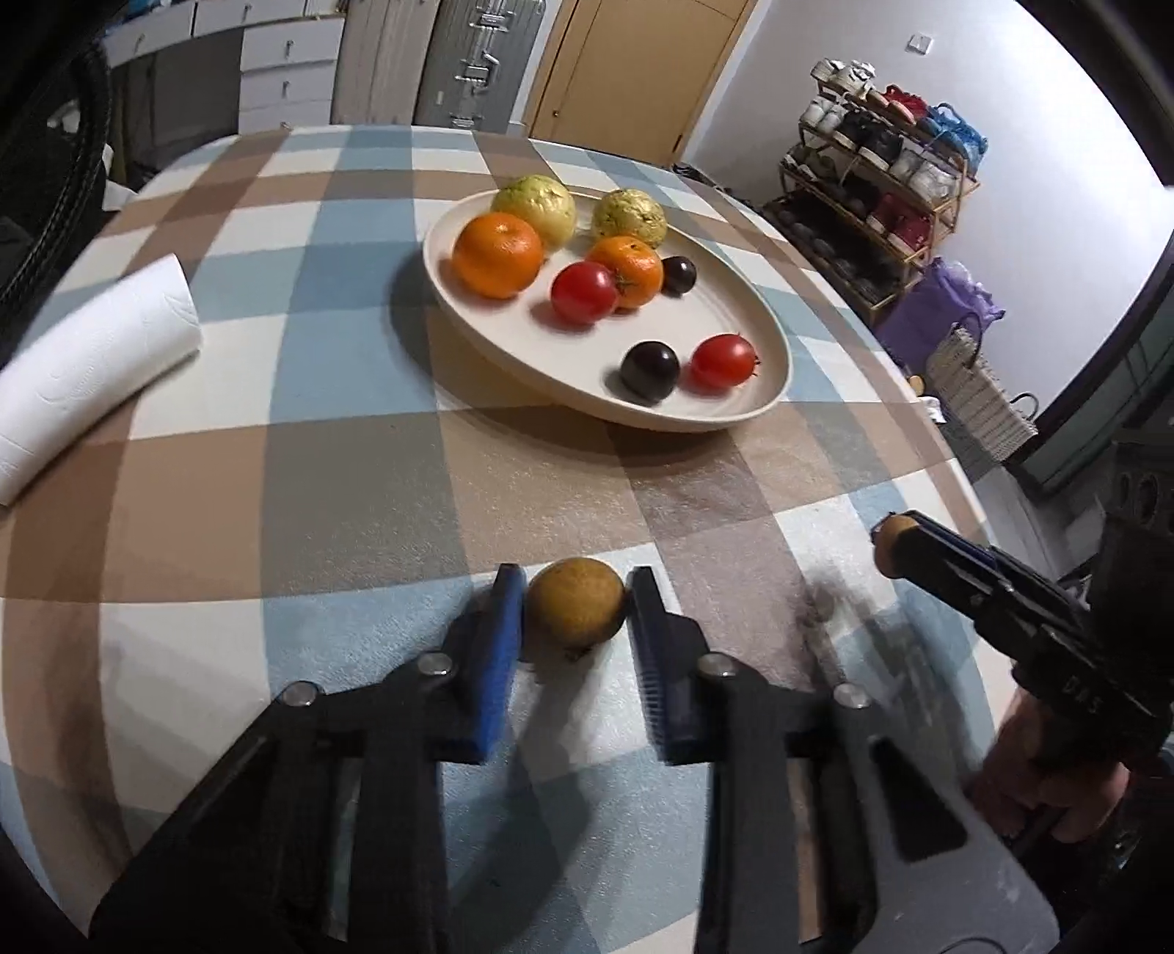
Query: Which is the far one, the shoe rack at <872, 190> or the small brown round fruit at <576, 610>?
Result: The shoe rack
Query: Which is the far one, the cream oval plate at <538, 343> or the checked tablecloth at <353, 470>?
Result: The cream oval plate
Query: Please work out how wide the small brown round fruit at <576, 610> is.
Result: 27 millimeters
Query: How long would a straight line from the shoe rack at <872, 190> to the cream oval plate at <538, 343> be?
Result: 1803 millimeters
